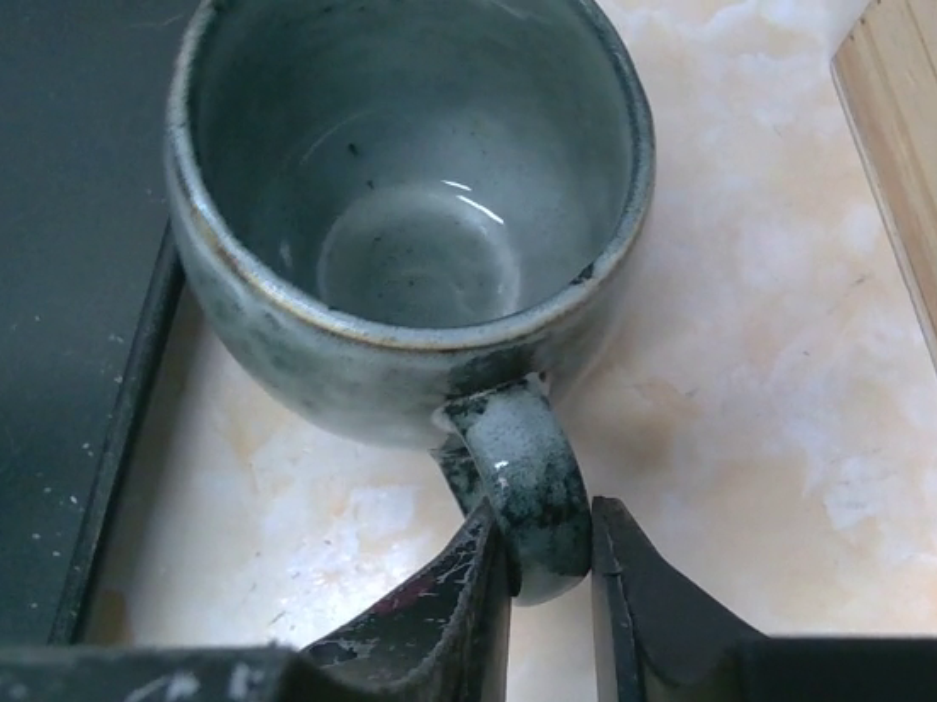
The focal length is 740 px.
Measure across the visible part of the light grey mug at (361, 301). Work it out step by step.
Actual span: about 7.1 cm
Opposite edges: (198, 301), (618, 301)
Apparent span = 618 - 198 = 420 px
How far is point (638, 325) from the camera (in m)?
0.212
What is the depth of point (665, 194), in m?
0.221
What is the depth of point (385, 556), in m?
0.193
